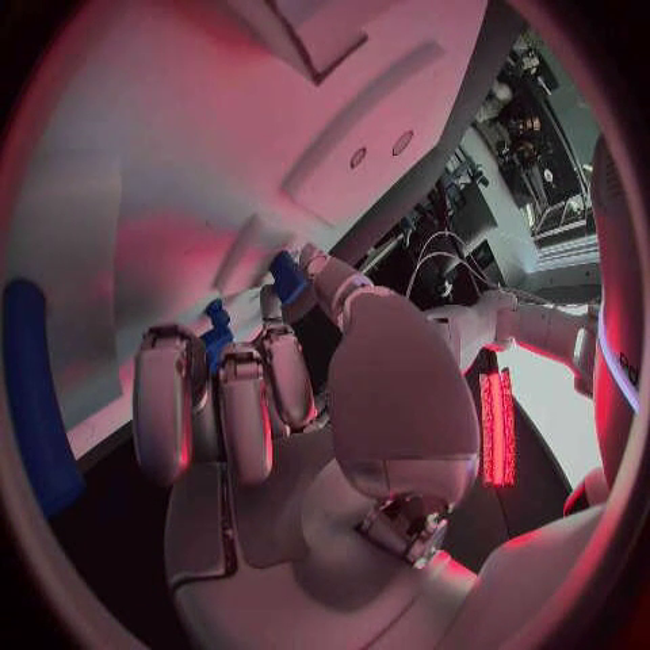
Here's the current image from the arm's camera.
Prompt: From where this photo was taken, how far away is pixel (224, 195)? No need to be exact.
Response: 6 cm

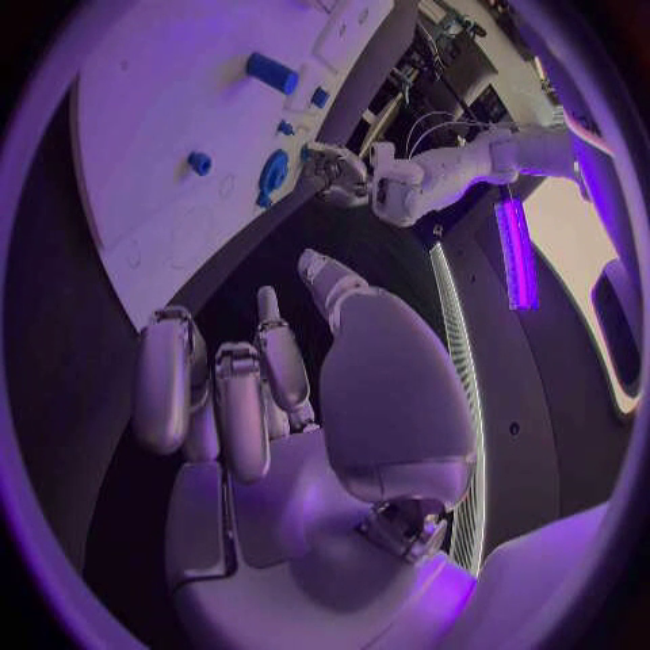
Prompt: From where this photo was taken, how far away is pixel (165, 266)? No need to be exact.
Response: 15 cm

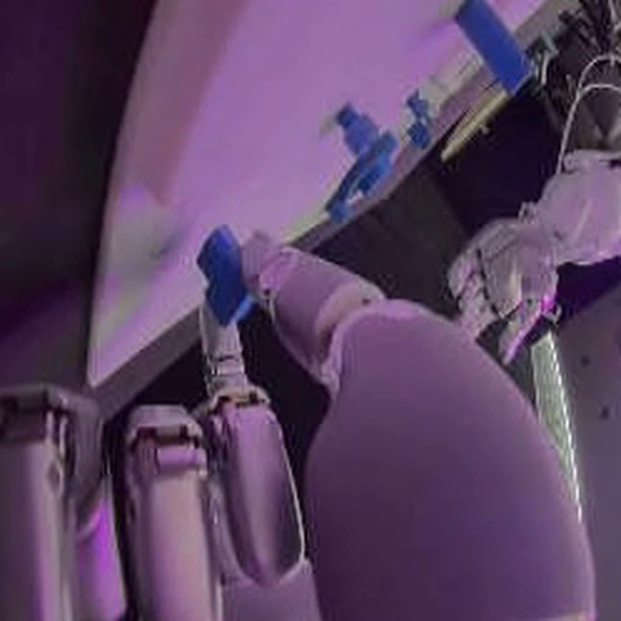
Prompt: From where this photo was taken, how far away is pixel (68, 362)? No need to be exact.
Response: 13 cm

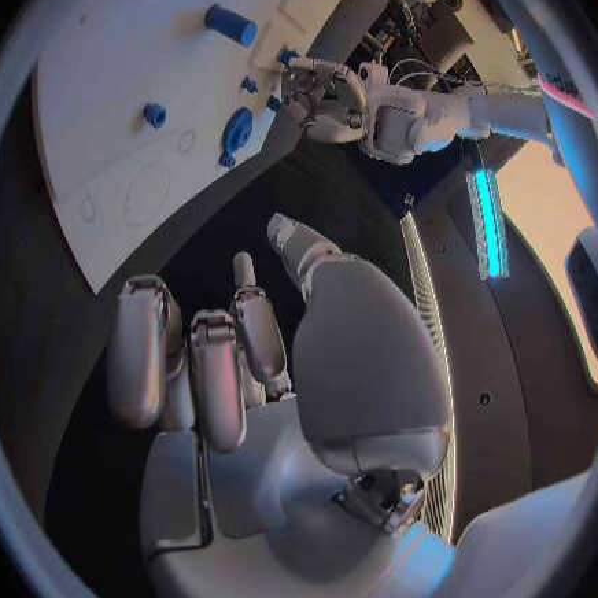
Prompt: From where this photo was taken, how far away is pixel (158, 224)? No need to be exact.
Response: 19 cm

